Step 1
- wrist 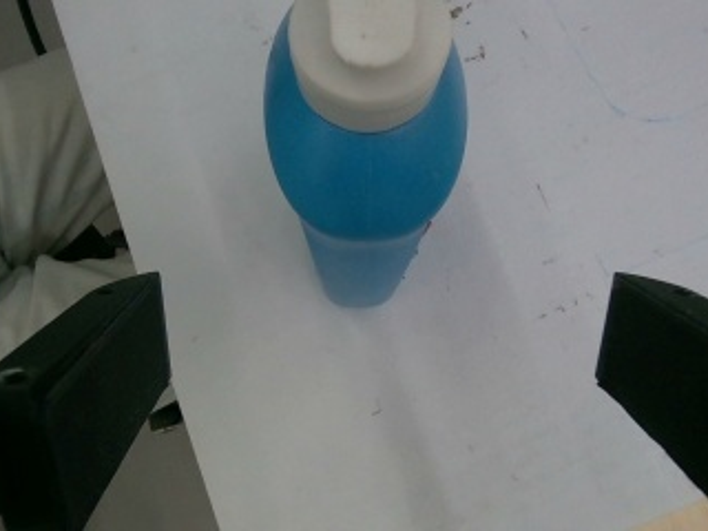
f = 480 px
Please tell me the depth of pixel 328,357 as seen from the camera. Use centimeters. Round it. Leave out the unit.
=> 27
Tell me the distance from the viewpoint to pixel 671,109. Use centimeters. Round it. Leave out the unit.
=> 30
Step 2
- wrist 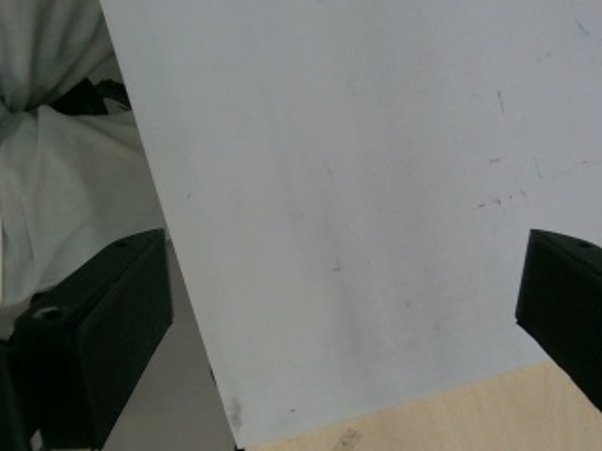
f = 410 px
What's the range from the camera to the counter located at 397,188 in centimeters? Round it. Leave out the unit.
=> 27
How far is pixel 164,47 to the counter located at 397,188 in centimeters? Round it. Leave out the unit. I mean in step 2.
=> 18
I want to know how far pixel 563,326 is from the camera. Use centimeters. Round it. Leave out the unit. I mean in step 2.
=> 8
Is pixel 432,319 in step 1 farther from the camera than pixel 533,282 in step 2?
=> Yes
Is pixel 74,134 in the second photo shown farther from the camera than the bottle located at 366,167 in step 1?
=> Yes
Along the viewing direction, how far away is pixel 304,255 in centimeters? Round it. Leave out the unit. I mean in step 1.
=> 28
